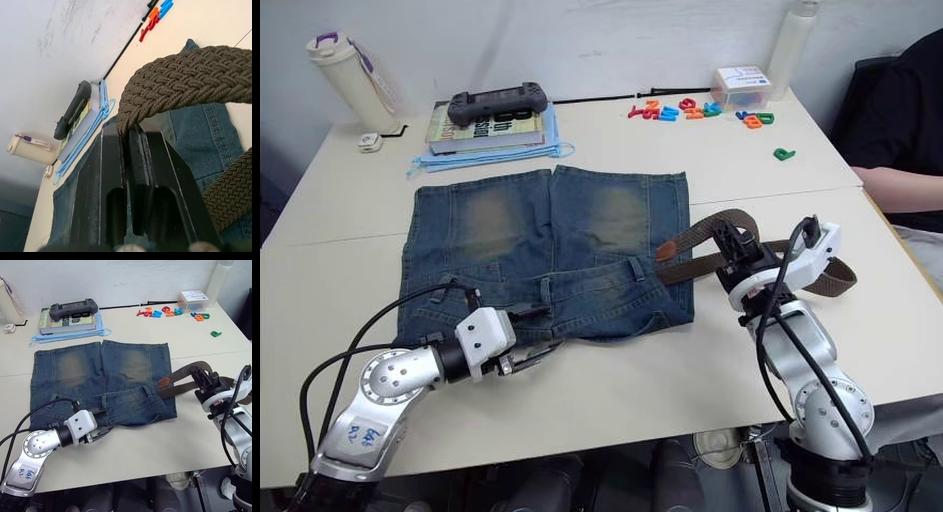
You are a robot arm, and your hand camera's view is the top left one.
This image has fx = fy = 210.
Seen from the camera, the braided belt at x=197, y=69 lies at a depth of 2.8 inches.
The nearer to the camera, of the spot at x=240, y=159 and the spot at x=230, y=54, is the spot at x=230, y=54.
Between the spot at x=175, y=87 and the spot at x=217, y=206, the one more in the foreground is the spot at x=175, y=87.
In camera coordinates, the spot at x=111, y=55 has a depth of 26.0 inches.
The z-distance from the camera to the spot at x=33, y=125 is 31.0 inches.
